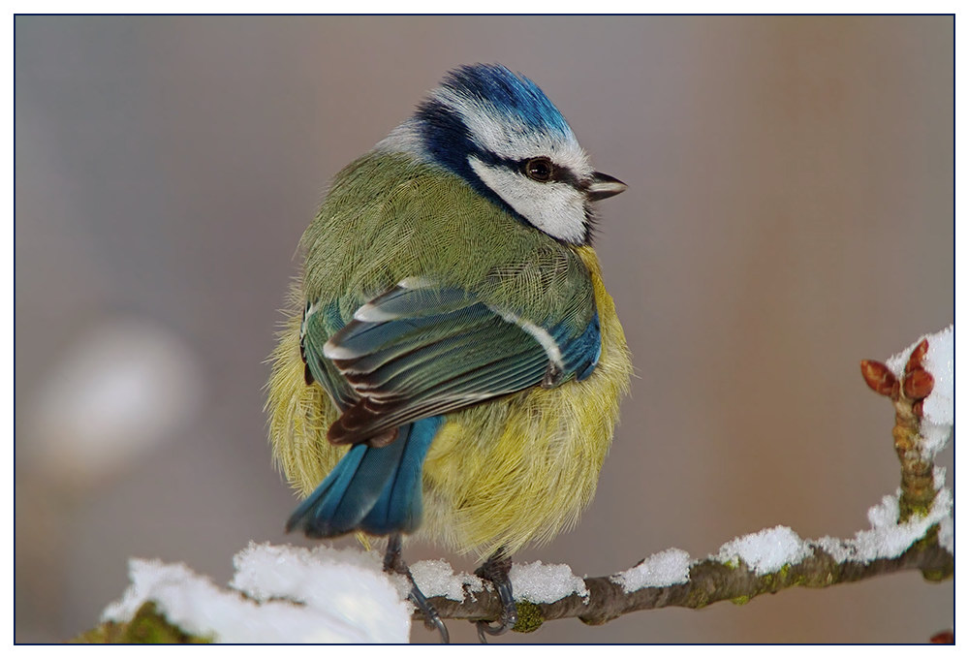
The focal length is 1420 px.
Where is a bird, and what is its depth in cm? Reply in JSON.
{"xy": [453, 335], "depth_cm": 21.5}
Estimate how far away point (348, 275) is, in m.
0.226
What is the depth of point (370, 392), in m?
0.202
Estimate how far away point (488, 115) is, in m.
0.247
